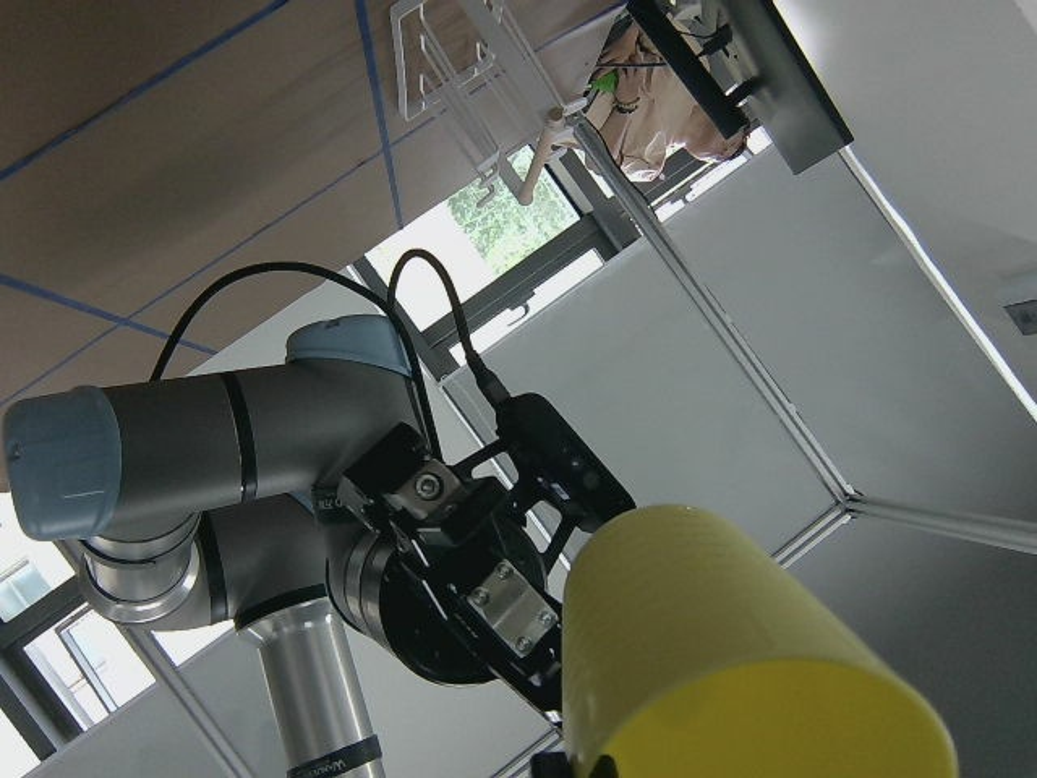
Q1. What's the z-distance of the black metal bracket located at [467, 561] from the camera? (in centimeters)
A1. 32.3 centimetres

